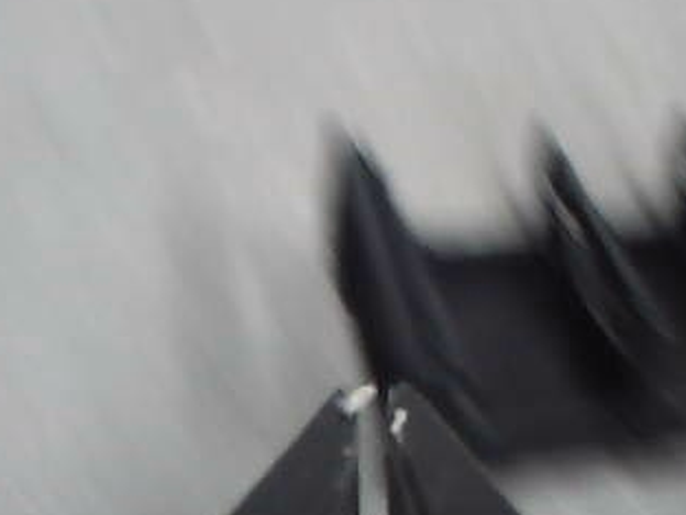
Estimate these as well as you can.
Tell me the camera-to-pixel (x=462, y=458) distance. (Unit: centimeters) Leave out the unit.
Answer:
10.0
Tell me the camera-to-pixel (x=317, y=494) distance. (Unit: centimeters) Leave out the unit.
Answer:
9.6
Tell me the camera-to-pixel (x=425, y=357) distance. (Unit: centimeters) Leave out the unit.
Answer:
32.7
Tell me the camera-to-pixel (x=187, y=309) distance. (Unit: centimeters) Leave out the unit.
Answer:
43.7
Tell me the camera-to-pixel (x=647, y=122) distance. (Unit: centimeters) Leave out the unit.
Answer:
55.8
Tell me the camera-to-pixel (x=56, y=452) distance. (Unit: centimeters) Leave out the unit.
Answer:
38.2
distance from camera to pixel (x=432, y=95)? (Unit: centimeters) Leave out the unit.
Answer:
56.4
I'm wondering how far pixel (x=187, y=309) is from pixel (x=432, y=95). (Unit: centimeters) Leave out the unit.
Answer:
20.7
